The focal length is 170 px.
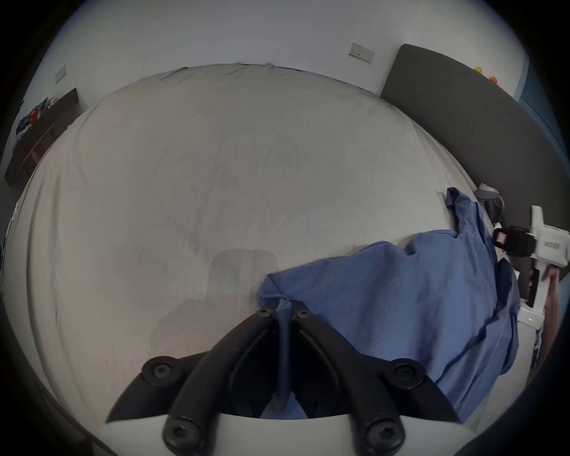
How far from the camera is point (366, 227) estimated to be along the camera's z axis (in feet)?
0.508

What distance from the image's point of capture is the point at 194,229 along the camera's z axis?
12.2 cm

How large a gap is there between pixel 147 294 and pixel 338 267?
0.471 ft

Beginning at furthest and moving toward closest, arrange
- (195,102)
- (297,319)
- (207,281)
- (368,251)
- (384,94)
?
(384,94), (195,102), (368,251), (207,281), (297,319)

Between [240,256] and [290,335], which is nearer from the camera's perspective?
[290,335]

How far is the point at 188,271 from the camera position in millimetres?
105

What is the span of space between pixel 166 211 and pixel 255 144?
0.131m

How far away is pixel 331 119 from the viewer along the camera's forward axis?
0.933ft

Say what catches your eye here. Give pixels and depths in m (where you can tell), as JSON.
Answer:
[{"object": "blue shirt", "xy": [386, 302], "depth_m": 0.109}, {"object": "dark shelf", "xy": [40, 133]}]

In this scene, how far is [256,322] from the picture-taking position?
0.080 metres

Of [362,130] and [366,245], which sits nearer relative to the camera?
[366,245]

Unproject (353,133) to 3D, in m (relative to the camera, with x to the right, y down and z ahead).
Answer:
(0.127, -0.178, 0.267)

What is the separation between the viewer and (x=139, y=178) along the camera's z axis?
0.136 meters

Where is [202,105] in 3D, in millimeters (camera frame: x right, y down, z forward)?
(-162, -241, 247)

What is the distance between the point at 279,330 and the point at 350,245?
9.2cm

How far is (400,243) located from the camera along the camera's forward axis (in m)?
0.153

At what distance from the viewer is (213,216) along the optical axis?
13.1cm

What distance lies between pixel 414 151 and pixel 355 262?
1.276ft
